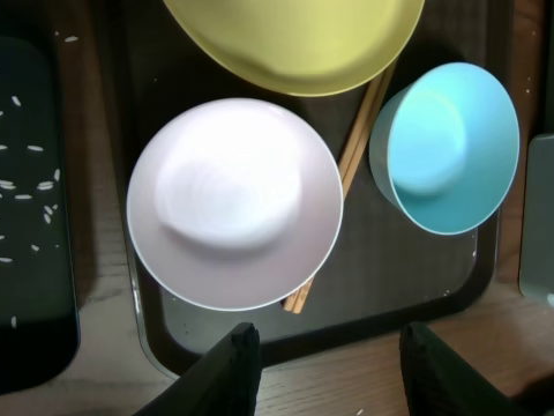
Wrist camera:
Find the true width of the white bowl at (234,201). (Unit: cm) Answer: 11.9
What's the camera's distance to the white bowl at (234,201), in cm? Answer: 24.9
